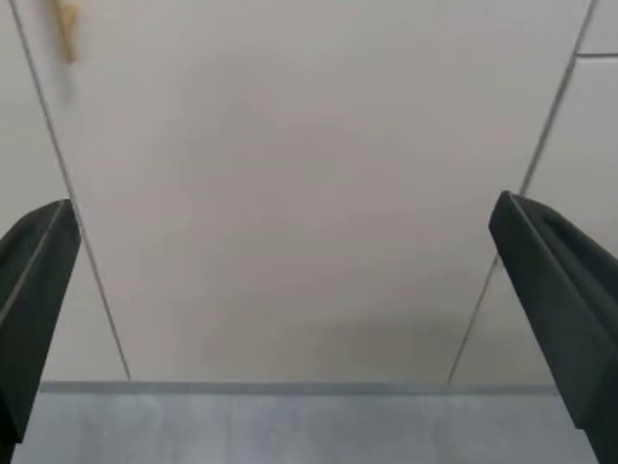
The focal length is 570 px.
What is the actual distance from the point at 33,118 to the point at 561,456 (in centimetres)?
81.5

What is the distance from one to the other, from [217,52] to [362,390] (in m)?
0.609

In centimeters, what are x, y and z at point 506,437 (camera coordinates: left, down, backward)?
(-28.4, 29.9, -84.6)

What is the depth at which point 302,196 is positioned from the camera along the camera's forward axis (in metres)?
0.520

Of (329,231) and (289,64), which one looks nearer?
(289,64)

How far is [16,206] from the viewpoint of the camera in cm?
50.6

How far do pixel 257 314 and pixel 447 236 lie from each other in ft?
0.741

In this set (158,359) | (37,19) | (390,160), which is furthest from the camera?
(158,359)

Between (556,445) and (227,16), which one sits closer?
(227,16)

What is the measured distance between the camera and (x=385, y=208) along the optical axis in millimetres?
537

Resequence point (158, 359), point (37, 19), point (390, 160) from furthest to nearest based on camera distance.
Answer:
point (158, 359), point (390, 160), point (37, 19)

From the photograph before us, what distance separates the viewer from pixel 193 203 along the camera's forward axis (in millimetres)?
518

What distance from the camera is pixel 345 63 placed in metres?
0.430

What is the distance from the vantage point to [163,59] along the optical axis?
416 millimetres

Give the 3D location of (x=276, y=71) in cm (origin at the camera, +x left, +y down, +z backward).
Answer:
(2.6, -12.2, -43.1)

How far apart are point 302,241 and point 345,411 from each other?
1.296 ft

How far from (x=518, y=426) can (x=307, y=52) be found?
67.9 centimetres

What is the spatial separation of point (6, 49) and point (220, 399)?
0.608 metres

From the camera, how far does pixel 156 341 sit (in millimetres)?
673

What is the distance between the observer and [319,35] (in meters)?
0.413

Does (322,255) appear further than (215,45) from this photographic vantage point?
Yes

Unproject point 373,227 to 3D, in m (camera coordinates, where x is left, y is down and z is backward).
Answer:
(-0.060, -0.004, -0.554)

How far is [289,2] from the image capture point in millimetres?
394
